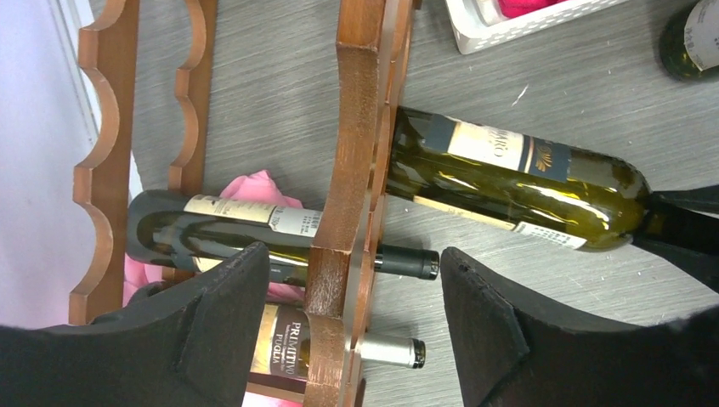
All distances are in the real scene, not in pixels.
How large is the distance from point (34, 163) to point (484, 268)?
496 mm

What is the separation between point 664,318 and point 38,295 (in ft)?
2.118

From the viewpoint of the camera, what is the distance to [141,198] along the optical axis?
0.349 metres

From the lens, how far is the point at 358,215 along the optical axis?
0.463 ft

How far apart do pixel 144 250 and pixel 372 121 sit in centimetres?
29.6

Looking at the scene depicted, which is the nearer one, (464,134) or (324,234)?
(324,234)

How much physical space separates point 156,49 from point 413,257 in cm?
35.8

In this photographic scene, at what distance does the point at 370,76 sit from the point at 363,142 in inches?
1.00

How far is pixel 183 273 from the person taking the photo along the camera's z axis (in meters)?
0.389

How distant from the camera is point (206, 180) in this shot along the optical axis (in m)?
0.413

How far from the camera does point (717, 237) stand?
0.794 ft

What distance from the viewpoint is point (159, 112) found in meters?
0.411

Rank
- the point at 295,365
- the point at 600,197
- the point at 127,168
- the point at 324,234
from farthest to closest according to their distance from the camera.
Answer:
1. the point at 295,365
2. the point at 127,168
3. the point at 600,197
4. the point at 324,234

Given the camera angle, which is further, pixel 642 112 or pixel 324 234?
pixel 642 112

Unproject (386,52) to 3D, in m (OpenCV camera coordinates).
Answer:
(0.010, -0.057, 0.138)

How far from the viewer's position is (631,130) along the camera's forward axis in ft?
1.154

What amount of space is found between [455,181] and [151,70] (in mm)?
359

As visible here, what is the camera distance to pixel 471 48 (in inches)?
13.31

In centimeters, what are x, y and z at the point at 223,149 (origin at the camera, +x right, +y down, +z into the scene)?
(-15.0, -6.0, 40.6)

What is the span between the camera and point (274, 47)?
387 mm

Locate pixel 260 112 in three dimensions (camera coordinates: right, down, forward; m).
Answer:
(-0.107, -0.098, 0.397)

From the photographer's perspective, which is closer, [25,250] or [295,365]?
[295,365]

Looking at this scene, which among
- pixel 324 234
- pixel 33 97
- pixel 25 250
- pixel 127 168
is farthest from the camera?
pixel 33 97
